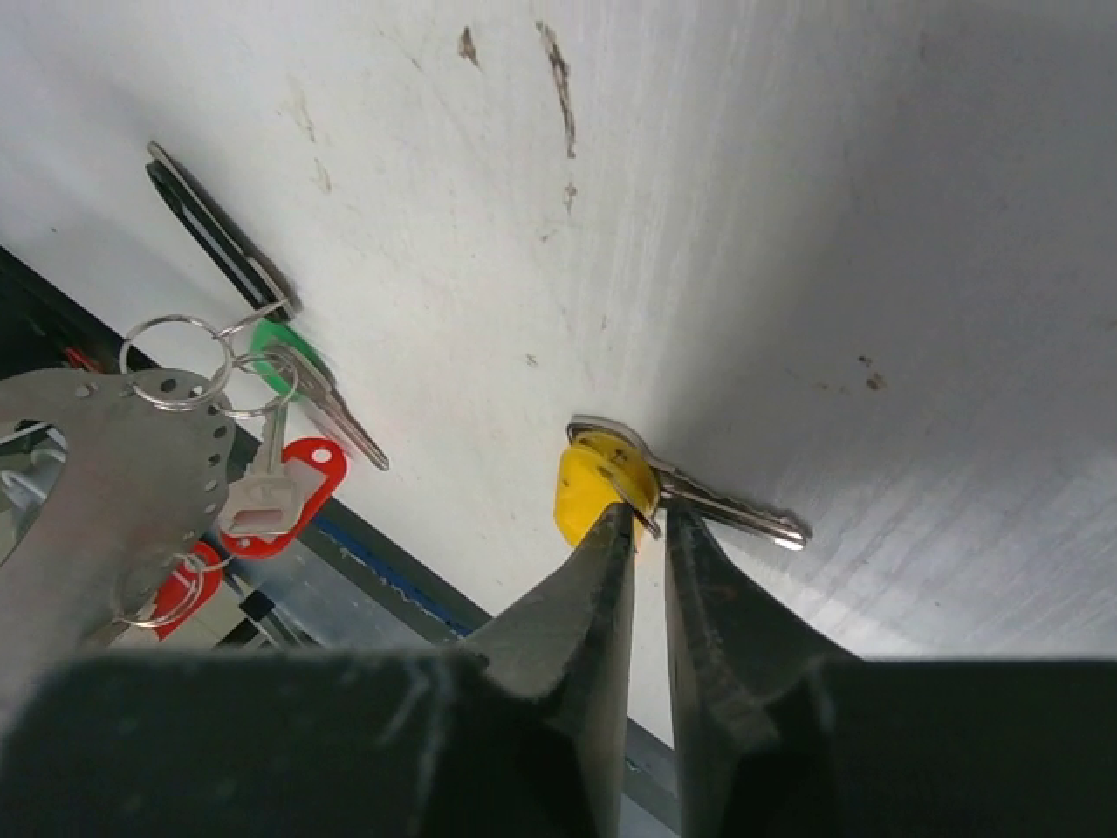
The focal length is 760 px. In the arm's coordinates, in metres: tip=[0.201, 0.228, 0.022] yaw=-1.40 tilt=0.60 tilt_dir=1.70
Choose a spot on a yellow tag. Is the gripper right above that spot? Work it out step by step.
Yellow tag: at (606, 475)
Going straight down, the gripper lands at: (664, 496)
Error right in the image ≈ -0.010 m
Error up in the image ≈ 0.007 m
Image right, in the arm's axes = (cos(yaw), sin(yaw)) = (cos(-1.40), sin(-1.40)) = (0.170, -0.985)
Image up, in the arm's axes = (-sin(yaw), cos(yaw)) = (0.985, 0.170)
Move = error right × image right + error up × image up = -0.010 × (0.170, -0.985) + 0.007 × (0.985, 0.170) = (0.005, 0.011) m
Goal = tip + move = (0.201, 0.228) + (0.005, 0.011) = (0.206, 0.239) m
Distance to move = √(0.005² + 0.011²) = 0.012 m
Lined up (within 0.02 m)? 0.012 < 0.02, so yes
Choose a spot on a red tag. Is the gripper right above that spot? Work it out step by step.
Red tag: at (313, 458)
Going straight down, the gripper lands at: (664, 496)
Error right in the image ≈ -0.135 m
Error up in the image ≈ -0.072 m (measured in the arm's xy plane; from this camera angle, the point appears above the landing spot)
Image right, in the arm's axes = (cos(yaw), sin(yaw)) = (cos(-1.40), sin(-1.40)) = (0.170, -0.985)
Image up, in the arm's axes = (-sin(yaw), cos(yaw)) = (0.985, 0.170)
Move = error right × image right + error up × image up = -0.135 × (0.170, -0.985) + (-0.072) × (0.985, 0.170) = (-0.094, 0.121) m
Goal = tip + move = (0.201, 0.228) + (-0.094, 0.121) = (0.107, 0.349) m
Distance to move = √((-0.094)² + 0.121²) = 0.153 m
Lined up (within 0.02 m)? 0.153 ≥ 0.02, so no
